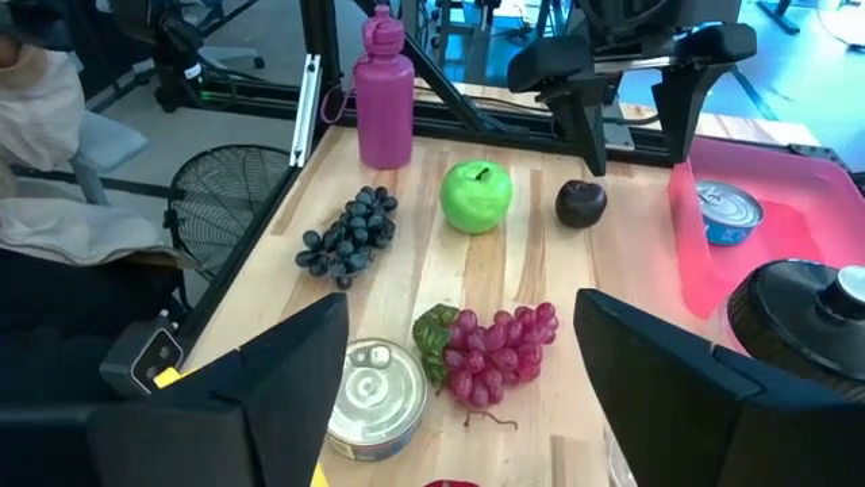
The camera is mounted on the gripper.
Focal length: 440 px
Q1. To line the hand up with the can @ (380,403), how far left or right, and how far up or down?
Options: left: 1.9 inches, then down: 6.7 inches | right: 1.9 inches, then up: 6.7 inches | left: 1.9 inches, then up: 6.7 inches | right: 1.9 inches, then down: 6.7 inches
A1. left: 1.9 inches, then down: 6.7 inches

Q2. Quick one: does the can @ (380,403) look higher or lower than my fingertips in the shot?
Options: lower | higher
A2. lower

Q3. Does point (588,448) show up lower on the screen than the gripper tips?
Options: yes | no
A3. yes

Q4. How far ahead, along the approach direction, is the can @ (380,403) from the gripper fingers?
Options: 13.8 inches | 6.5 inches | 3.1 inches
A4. 6.5 inches

